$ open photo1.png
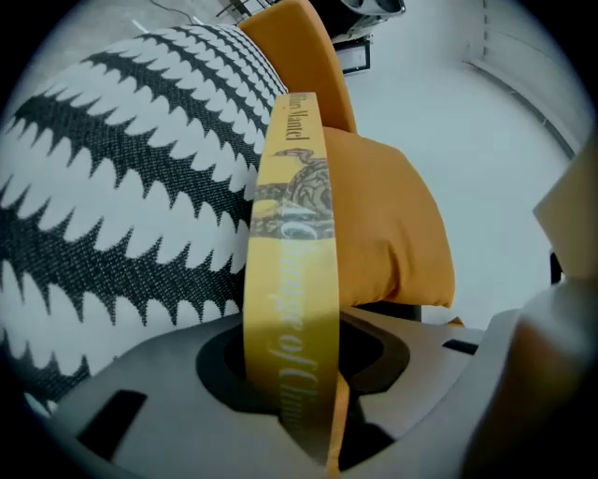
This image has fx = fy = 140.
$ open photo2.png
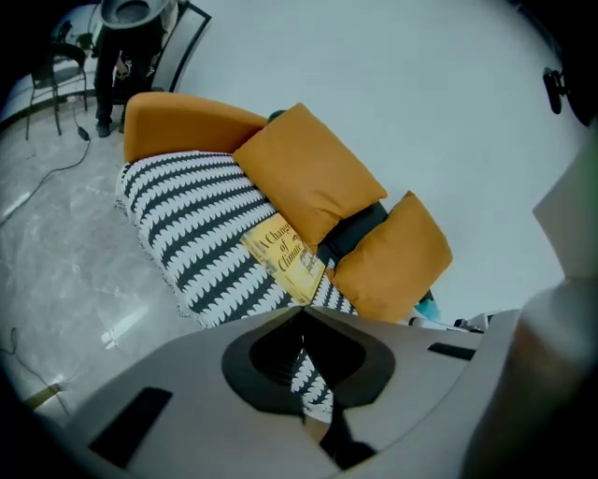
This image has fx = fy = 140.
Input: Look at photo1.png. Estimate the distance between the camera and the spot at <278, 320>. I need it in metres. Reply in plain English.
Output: The distance from the camera to the spot at <278, 320> is 0.065 m.
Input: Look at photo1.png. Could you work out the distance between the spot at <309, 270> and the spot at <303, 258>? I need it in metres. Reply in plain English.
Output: The spot at <309, 270> and the spot at <303, 258> are 0.007 m apart.
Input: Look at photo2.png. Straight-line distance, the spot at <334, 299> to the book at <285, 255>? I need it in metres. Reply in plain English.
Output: The Euclidean distance from the spot at <334, 299> to the book at <285, 255> measures 0.244 m.
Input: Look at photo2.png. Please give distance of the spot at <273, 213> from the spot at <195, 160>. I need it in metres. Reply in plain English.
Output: Measured point to point, the spot at <273, 213> and the spot at <195, 160> are 0.309 m apart.
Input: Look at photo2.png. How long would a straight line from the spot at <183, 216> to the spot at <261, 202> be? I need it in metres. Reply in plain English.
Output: The 3D distance between the spot at <183, 216> and the spot at <261, 202> comes to 0.241 m.
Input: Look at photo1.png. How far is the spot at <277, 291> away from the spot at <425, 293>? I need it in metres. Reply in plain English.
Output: Between the spot at <277, 291> and the spot at <425, 293>, the distance is 0.283 m.
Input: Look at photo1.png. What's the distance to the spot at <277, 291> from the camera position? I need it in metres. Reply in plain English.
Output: Seen from the camera, the spot at <277, 291> lies at a depth of 0.070 m.
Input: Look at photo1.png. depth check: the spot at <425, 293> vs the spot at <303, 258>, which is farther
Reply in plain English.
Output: Of the spot at <425, 293> and the spot at <303, 258>, the more distant from the viewpoint is the spot at <425, 293>.
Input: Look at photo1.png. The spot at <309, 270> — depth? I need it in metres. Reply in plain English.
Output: The estimated depth of the spot at <309, 270> from the camera is 0.074 m.
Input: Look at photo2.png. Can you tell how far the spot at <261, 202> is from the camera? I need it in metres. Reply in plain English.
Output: The spot at <261, 202> has a depth from the camera of 0.452 m.
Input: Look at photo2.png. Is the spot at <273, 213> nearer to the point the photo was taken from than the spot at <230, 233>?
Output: no
